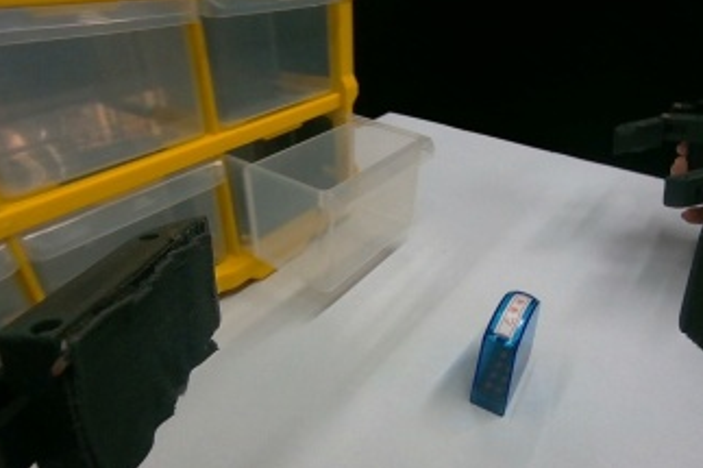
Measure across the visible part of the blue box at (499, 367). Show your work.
Actual span ≈ 7.0 cm
Endpoints: (489, 411), (519, 292)
Span in the image = √((519 - 489)² + (411 - 292)²) = 123 px
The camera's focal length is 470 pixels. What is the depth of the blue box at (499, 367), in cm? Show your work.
Distance = focal length · actual span / span in the image = 470 · 7.0 / 123 = 26.7 cm
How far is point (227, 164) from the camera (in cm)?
31.3
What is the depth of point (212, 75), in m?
0.29
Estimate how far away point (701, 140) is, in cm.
37.2
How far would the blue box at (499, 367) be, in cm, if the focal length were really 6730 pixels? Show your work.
Distance = focal length · actual span / span in the image = 6730 · 7.0 / 123 = 383.0 cm
